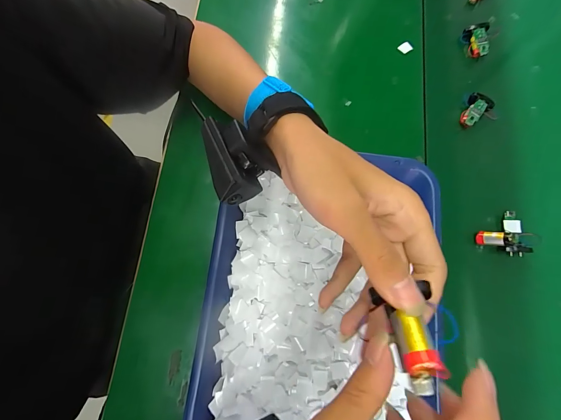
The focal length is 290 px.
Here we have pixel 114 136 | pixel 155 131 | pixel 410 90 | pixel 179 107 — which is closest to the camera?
pixel 114 136

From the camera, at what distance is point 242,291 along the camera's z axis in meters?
0.326

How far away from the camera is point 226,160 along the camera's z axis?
0.687 feet

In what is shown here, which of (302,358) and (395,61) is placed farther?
(395,61)

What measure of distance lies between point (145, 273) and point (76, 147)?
0.560 feet

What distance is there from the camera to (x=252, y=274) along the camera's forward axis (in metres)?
0.329

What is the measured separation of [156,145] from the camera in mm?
482

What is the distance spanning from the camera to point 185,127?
1.155ft

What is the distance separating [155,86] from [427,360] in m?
0.320

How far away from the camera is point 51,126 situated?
0.691 feet

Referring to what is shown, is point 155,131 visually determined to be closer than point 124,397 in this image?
No

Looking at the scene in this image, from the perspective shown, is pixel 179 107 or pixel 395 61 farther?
pixel 395 61

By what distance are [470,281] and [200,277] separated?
33.2 centimetres

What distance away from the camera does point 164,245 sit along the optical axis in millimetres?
364

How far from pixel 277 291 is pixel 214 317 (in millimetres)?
72

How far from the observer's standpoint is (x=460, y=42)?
1.428 feet

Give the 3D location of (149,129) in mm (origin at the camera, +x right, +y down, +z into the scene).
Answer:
(-216, -132, 472)

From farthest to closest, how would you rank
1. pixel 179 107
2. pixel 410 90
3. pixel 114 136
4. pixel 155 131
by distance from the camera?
pixel 155 131
pixel 410 90
pixel 179 107
pixel 114 136

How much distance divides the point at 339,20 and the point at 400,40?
0.315 feet

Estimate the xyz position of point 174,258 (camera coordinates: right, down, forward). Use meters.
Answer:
(-0.131, 0.060, 0.361)

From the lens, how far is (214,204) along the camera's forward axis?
0.365 metres

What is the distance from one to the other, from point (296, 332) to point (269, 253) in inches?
3.50

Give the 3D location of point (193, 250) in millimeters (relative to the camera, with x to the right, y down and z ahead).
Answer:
(-108, 50, 364)
